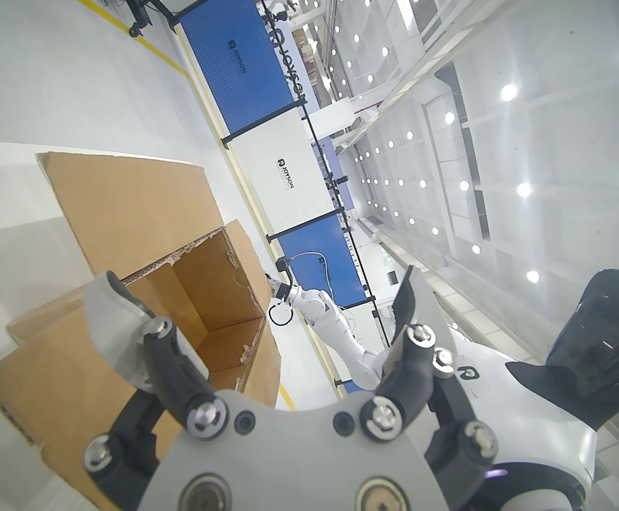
In this picture, how far from the camera is point (361, 358)?
A. 0.4 meters B. 0.7 meters C. 1.4 meters D. 0.2 meters

B

Farther one, point (381, 62) or point (447, 73)?
A. point (381, 62) B. point (447, 73)

A

Find the difference in distance from the camera, point (389, 210) versus point (522, 178).
A. 3.8 meters B. 7.7 meters

A

Where along the depth axis is point (535, 250), counting from the camera?
A. 0.8 meters B. 4.2 meters C. 1.4 meters D. 2.4 meters

B

Tell me the distance between the camera and point (430, 259).
A. 3.6 meters B. 13.8 meters C. 26.8 meters D. 7.1 meters

D

What's the as-the-crow-flies distance from point (535, 250) to point (389, 210)?
A. 4.2 meters B. 8.0 meters

A

